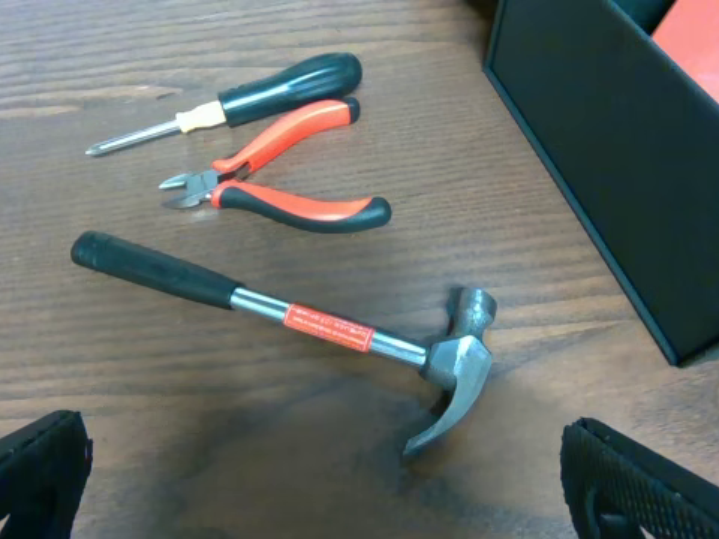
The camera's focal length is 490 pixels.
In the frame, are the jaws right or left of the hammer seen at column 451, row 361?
Left
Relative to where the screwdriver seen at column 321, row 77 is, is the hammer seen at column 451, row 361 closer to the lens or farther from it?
Closer
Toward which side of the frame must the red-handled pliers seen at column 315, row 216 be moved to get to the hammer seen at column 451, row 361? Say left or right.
Right
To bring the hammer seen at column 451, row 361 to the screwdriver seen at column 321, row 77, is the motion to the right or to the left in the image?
Left
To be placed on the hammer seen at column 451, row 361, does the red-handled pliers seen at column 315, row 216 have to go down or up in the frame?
Down
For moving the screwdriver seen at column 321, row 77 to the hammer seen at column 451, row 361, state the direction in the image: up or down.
Down
